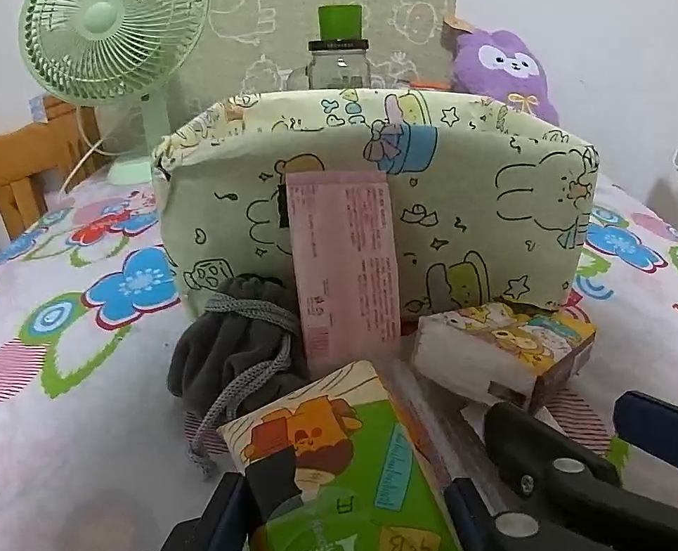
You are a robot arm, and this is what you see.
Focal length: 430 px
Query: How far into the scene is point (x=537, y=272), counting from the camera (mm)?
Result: 197 millimetres.
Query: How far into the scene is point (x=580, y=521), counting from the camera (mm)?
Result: 61 millimetres.
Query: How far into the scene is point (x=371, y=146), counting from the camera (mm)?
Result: 165 millimetres.
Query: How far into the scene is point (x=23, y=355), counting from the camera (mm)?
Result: 213 millimetres.
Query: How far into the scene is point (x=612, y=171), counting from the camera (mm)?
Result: 696 millimetres.
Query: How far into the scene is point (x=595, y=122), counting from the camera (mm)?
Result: 651 millimetres.
